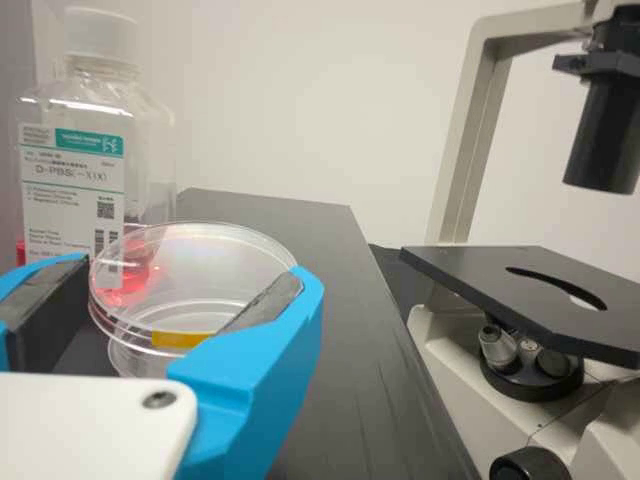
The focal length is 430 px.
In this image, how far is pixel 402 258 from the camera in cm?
38.1

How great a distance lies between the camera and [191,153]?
101.4 centimetres

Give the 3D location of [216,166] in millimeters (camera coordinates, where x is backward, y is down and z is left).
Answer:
(-1020, -170, 244)

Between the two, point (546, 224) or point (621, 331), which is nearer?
point (621, 331)

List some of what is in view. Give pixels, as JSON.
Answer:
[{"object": "white plate", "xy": [90, 420]}]

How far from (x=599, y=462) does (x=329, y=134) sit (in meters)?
0.834

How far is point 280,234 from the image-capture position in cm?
46.6

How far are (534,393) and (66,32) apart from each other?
38.2 centimetres

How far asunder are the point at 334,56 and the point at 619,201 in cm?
75.4

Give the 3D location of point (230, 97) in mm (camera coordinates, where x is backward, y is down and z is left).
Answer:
(-975, -315, 201)

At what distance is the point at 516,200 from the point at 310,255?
0.804 m

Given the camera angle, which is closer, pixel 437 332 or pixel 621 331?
pixel 621 331

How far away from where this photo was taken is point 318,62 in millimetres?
950

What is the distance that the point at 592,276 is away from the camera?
14.85 inches

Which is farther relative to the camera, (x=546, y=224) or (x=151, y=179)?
(x=546, y=224)

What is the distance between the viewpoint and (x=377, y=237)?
1.061m

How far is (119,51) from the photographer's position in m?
0.246

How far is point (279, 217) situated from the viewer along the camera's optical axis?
0.545 meters
